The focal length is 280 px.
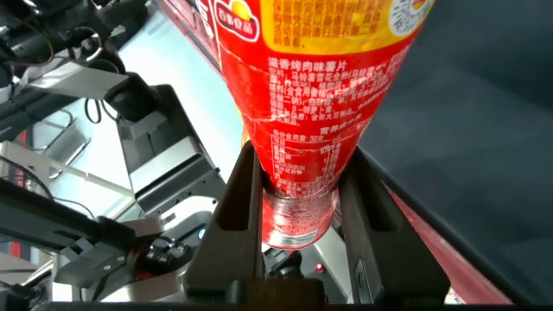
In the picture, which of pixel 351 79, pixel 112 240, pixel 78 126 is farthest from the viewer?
pixel 78 126

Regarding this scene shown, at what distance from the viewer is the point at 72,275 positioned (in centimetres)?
35.2

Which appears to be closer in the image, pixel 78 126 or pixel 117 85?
pixel 117 85

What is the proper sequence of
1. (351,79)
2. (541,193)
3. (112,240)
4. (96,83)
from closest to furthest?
(351,79)
(541,193)
(112,240)
(96,83)

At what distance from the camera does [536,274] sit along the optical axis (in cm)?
19.7

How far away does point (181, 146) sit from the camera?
528mm

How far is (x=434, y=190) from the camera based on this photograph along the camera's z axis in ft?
0.805

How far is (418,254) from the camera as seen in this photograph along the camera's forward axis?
7.5 centimetres

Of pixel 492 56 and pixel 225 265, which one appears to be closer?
pixel 225 265

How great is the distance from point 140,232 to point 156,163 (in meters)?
0.137

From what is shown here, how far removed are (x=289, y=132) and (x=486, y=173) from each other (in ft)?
0.780

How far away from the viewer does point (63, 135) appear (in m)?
2.609

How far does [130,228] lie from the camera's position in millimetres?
395

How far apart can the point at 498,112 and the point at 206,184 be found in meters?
0.424

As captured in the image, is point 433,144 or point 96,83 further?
point 96,83

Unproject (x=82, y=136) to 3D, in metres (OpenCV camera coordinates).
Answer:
(-1.681, -0.177, 2.456)

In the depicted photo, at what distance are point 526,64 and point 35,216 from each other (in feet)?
1.636

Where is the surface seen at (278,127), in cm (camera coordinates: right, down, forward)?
(0.1, -0.8, 7.5)

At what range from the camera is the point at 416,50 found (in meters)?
0.308

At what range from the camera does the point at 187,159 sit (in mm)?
508

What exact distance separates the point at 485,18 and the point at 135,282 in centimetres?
52.5

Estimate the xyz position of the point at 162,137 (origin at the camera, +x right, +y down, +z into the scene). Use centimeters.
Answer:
(-22.1, -3.7, 56.0)

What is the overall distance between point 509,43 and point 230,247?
0.339 meters
